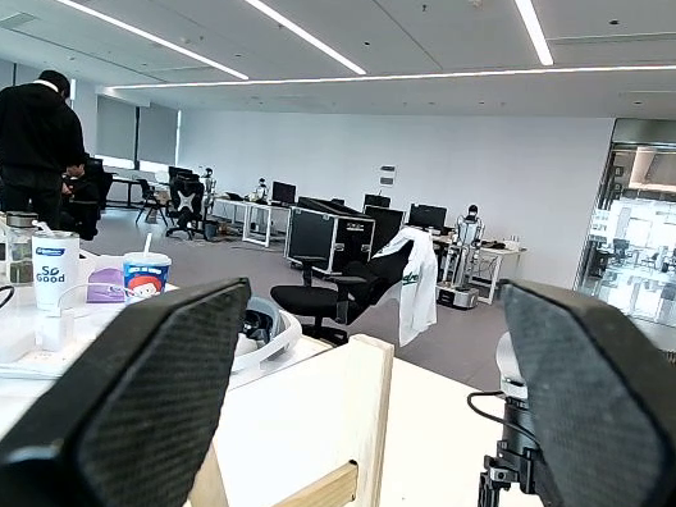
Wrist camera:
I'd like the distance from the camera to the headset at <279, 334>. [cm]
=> 75.1 centimeters from the camera.
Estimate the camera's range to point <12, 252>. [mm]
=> About 1039 millimeters.
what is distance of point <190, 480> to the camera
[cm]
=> Somewhere near 7.3 centimeters.
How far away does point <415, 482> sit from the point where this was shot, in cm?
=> Close to 48.3 centimeters.
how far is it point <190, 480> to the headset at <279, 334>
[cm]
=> Somewhere around 69.3 centimeters.
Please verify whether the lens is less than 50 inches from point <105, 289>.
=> yes
